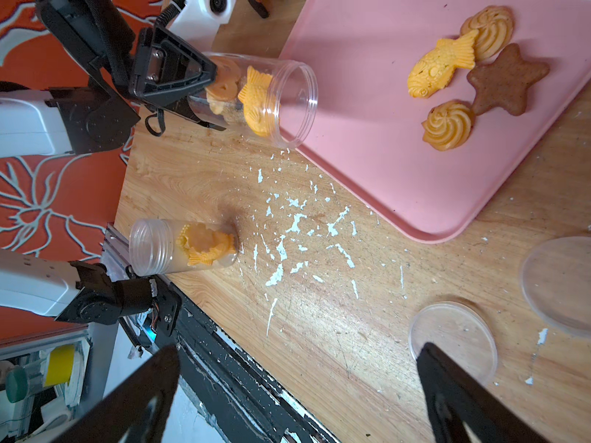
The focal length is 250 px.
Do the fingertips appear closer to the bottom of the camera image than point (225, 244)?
yes
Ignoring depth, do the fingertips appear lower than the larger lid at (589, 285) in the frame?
yes
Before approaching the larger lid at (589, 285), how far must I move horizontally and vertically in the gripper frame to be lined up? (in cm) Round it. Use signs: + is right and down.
(20, 3)
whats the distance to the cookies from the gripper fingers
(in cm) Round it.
21
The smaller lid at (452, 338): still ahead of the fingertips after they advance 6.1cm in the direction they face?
yes
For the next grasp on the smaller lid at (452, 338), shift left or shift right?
right
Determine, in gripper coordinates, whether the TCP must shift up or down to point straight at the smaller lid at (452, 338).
down
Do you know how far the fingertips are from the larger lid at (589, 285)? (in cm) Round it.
21
